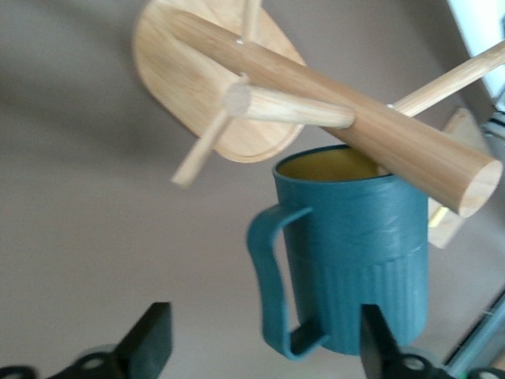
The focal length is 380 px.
1. How wide should I open the fingers to get around the cup, in cm?
8.8
2. Tell me the distance between the camera and the cup. (Unit: cm)
16.7
